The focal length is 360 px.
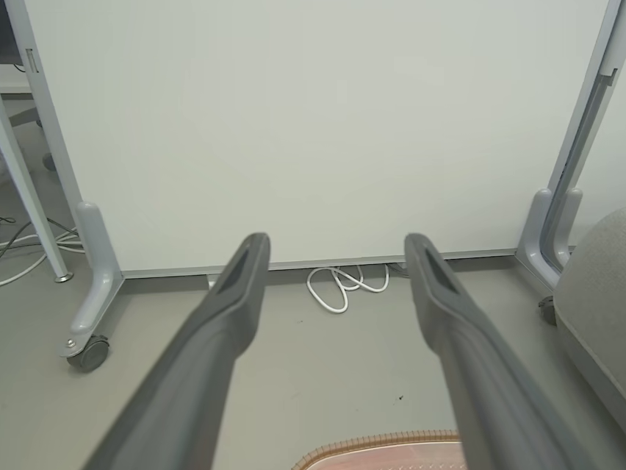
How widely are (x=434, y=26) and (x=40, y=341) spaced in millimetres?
931

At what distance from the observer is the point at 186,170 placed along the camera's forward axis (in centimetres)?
67.6

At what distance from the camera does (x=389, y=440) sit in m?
0.399

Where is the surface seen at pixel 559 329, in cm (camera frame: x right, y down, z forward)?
(44.4, 17.1, 60.5)

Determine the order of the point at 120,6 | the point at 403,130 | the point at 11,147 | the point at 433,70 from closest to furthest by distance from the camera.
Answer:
1. the point at 120,6
2. the point at 433,70
3. the point at 403,130
4. the point at 11,147

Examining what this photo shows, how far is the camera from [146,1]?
0.529m

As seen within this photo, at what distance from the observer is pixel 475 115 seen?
646 millimetres

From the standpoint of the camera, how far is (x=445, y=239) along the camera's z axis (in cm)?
79.6

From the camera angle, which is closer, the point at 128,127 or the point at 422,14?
the point at 422,14

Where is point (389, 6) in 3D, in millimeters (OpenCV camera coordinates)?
(121, -366, 542)

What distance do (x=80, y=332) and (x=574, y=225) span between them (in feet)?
3.511

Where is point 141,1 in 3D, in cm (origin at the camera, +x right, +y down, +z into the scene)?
(-25.3, -34.6, 52.9)

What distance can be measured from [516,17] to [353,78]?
297 mm

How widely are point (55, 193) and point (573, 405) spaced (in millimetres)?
1542

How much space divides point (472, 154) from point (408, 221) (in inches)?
7.56

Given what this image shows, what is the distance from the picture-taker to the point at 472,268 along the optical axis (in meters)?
0.893

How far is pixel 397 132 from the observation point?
65.6 centimetres

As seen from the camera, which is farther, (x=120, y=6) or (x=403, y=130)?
(x=403, y=130)

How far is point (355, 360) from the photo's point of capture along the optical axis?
2.209 feet

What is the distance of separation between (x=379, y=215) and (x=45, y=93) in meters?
0.620

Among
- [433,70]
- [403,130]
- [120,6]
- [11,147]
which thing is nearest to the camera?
[120,6]

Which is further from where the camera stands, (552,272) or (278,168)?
(552,272)

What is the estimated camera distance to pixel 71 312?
2.637 feet
